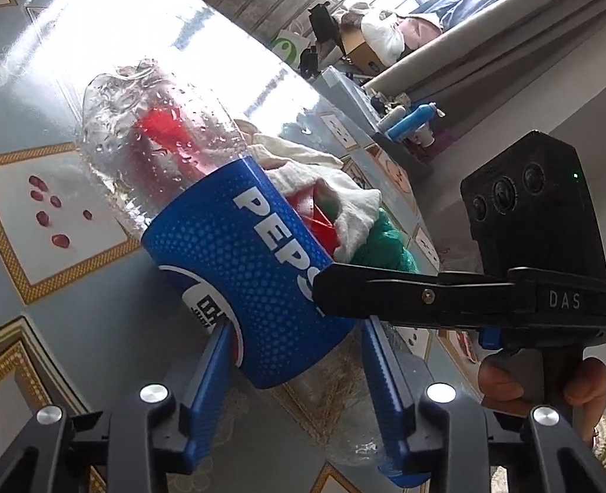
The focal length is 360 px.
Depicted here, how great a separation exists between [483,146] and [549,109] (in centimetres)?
36.8

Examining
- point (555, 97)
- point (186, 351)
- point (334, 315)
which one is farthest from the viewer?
point (555, 97)

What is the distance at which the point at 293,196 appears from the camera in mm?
201

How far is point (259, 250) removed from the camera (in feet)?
0.401

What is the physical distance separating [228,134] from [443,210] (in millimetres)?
1537

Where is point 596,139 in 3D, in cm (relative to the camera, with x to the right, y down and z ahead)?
(142.9, -50.9, 127.1)

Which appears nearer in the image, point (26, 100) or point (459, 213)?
point (26, 100)

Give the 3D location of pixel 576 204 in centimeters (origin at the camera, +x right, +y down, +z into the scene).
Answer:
(13.0, -1.9, 13.4)

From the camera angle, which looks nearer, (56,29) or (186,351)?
(186,351)

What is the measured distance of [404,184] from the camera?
1.930 ft

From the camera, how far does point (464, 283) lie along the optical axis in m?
0.116

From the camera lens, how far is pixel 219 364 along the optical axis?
10.0cm

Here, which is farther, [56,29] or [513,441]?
[56,29]

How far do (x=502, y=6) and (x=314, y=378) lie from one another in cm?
160.1

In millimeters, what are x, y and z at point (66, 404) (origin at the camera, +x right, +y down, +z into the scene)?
(-81, 55, 96)

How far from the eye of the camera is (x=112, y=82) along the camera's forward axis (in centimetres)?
13.0

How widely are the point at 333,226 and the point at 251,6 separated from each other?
2285 mm

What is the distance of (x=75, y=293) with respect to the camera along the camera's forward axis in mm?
122

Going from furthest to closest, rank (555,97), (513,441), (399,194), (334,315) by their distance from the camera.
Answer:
(555,97)
(399,194)
(334,315)
(513,441)

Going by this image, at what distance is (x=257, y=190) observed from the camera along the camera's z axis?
126mm

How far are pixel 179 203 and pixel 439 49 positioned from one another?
1530 millimetres

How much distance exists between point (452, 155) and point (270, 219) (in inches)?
65.06

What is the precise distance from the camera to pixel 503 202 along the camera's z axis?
177 millimetres
